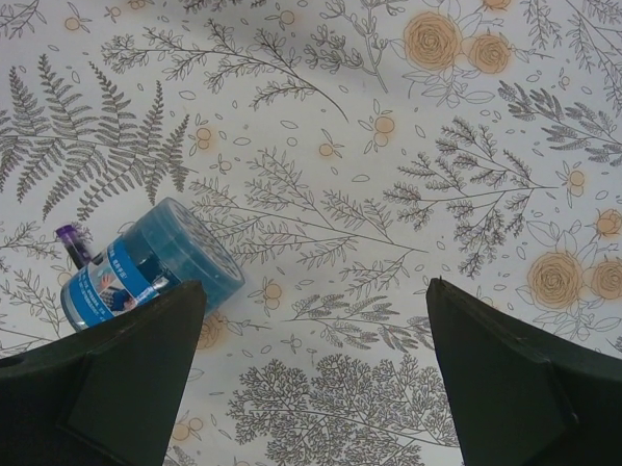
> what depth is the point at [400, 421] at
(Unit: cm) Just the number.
26.7
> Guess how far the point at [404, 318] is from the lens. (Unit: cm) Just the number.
26.8
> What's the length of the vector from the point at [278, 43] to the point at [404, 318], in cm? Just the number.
19.8
